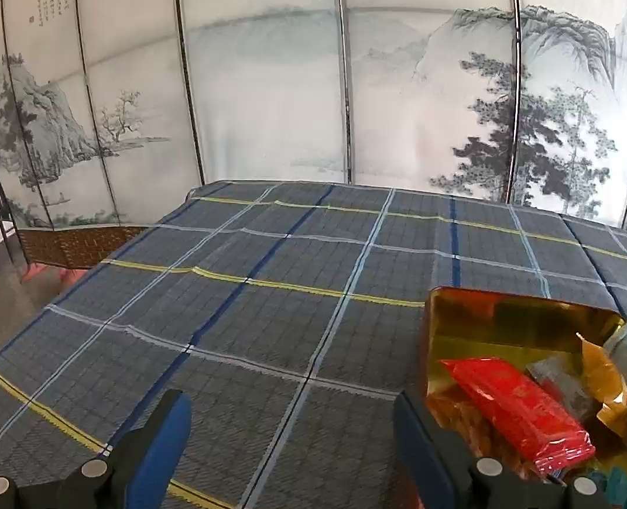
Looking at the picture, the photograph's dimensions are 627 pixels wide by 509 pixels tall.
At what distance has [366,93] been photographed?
976 mm

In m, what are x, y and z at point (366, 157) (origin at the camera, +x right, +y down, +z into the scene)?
(0.164, -0.299, 1.074)

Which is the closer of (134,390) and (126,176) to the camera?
(134,390)

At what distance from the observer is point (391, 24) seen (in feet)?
2.786

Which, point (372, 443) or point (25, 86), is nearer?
point (372, 443)

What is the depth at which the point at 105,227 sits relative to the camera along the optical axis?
4.735ft

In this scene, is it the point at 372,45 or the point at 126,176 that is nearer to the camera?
the point at 372,45

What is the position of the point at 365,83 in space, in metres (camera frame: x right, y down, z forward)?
(0.155, -0.502, 0.962)

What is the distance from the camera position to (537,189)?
0.923 metres

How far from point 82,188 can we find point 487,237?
158.9 cm

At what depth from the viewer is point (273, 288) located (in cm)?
34.8

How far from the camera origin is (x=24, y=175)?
1408mm

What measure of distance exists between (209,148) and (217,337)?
994 millimetres

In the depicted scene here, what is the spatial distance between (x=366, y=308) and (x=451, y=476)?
25.1cm

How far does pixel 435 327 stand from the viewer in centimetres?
26.1

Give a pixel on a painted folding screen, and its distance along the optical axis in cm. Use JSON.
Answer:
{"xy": [411, 79], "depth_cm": 91.1}

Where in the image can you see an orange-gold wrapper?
(610,390)

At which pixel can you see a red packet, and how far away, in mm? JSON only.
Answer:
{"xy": [517, 413], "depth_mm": 155}

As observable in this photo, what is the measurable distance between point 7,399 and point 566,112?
4.194 feet

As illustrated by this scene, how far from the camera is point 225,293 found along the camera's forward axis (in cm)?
34.4
